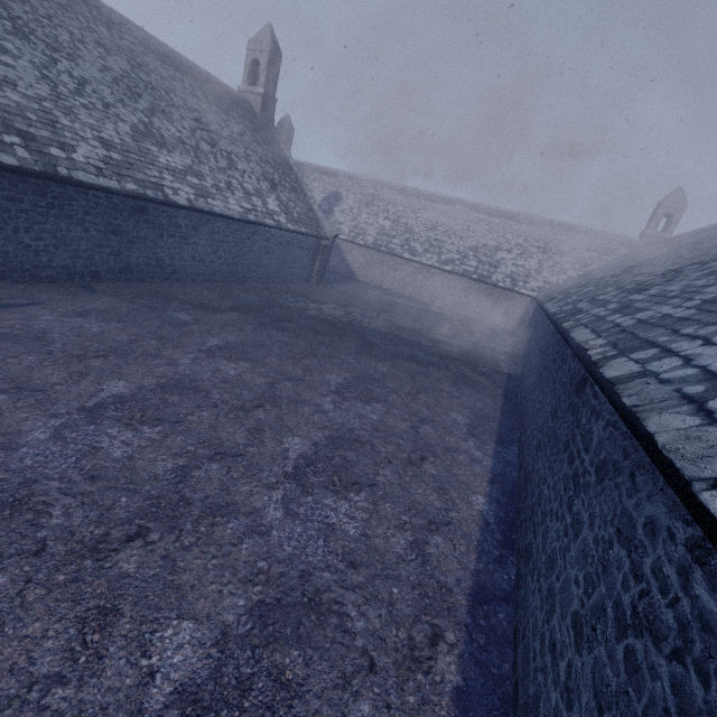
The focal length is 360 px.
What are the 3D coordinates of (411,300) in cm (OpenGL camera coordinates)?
(410, 445, -2764)

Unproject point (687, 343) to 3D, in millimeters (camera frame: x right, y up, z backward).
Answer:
(3529, 162, -3848)

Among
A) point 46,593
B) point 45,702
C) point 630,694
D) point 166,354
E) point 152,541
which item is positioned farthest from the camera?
point 166,354

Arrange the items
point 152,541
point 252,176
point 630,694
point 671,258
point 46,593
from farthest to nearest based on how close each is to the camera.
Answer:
point 252,176 → point 671,258 → point 152,541 → point 46,593 → point 630,694

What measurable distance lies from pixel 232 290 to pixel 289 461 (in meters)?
11.2

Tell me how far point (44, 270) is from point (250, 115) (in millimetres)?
15676

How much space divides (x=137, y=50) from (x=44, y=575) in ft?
63.2

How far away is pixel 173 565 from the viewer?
12.0 feet

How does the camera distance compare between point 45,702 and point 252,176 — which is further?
point 252,176

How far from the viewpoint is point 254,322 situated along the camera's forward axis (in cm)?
1195

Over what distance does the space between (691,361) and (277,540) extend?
185 inches

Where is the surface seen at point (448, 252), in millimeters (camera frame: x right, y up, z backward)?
(7370, 8652, -29297)

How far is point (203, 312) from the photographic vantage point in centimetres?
1146

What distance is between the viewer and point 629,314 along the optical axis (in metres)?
6.48

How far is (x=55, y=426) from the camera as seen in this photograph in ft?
16.5

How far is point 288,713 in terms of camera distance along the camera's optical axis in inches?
111

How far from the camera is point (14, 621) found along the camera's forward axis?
2895 millimetres

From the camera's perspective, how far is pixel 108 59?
12805 mm

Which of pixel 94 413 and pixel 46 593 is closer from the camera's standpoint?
pixel 46 593

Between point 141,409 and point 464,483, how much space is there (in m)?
5.69

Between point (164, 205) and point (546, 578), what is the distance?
47.0ft

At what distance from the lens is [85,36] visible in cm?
1244

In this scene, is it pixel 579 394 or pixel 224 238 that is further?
pixel 224 238
